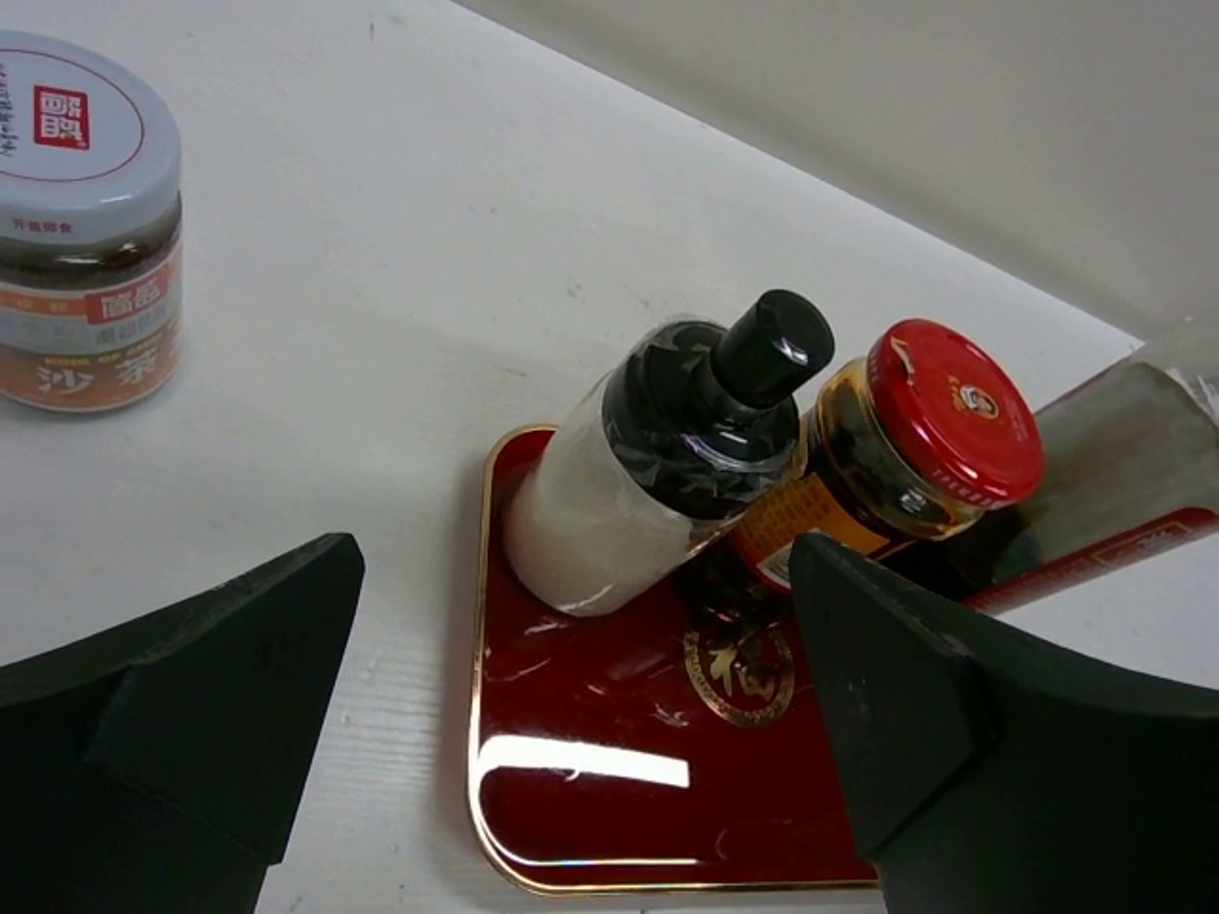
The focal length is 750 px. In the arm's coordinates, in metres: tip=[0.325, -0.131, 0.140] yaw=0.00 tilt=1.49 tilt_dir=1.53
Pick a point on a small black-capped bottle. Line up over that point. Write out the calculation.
Small black-capped bottle: pixel (682, 437)
Where the gripper would land: (405, 714)
Error right in the picture ≈ 0.038 m
Error up in the picture ≈ 0.049 m
Picture right, in the arm's axes = (cos(yaw), sin(yaw)) = (cos(0.00), sin(0.00)) = (1.000, 0.000)
Picture up, in the arm's axes = (-sin(yaw), cos(yaw)) = (0.000, 1.000)
Move = error right × picture right + error up × picture up = 0.038 × (1.000, 0.000) + 0.049 × (0.000, 1.000) = (0.038, 0.049) m
New position = tip + move = (0.325, -0.131) + (0.038, 0.049) = (0.363, -0.082) m
Distance to move = √(0.038² + 0.049²) = 0.062 m
Lined up before the move (within 0.02 m)? 0.062 ≥ 0.02, so no
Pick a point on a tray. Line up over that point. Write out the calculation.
Tray: pixel (623, 775)
Where the gripper would land: (405, 714)
Error right in the picture ≈ 0.079 m
Error up in the picture ≈ -0.013 m
Picture right, in the arm's axes = (cos(yaw), sin(yaw)) = (cos(0.00), sin(0.00)) = (1.000, 0.000)
Picture up, in the arm's axes = (-sin(yaw), cos(yaw)) = (0.000, 1.000)
Move = error right × picture right + error up × picture up = 0.079 × (1.000, 0.000) + (-0.013) × (0.000, 1.000) = (0.079, -0.013) m
New position = tip + move = (0.325, -0.131) + (0.079, -0.013) = (0.404, -0.144) m
Distance to move = √(0.079² + (-0.013)²) = 0.080 m
Lined up before the move (within 0.02 m)? 0.080 ≥ 0.02, so no
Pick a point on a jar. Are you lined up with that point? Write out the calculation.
Jar: pixel (90, 147)
Where the gripper would land: (405, 714)
Error right in the picture ≈ -0.120 m
Error up in the picture ≈ 0.099 m
Picture right, in the arm's axes = (cos(yaw), sin(yaw)) = (cos(0.00), sin(0.00)) = (1.000, 0.000)
Picture up, in the arm's axes = (-sin(yaw), cos(yaw)) = (0.000, 1.000)
Move = error right × picture right + error up × picture up = -0.120 × (1.000, 0.000) + 0.099 × (0.000, 1.000) = (-0.120, 0.099) m
New position = tip + move = (0.325, -0.131) + (-0.120, 0.099) = (0.205, -0.032) m
Distance to move = √((-0.120)² + 0.099²) = 0.156 m
Lined up (within 0.02 m)? 0.156 ≥ 0.02, so no
